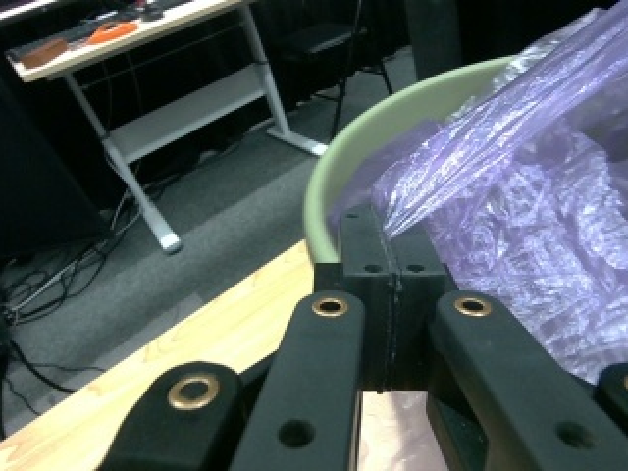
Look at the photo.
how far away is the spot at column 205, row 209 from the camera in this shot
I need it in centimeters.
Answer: 185.5 centimeters.
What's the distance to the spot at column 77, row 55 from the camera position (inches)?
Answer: 48.3 inches.
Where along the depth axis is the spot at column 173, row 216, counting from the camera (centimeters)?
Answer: 186.9 centimeters.
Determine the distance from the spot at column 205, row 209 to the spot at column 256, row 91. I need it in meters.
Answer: 0.625 meters.
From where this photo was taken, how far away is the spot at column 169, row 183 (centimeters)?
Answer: 209.2 centimeters.
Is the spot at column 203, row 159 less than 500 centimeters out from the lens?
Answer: Yes.
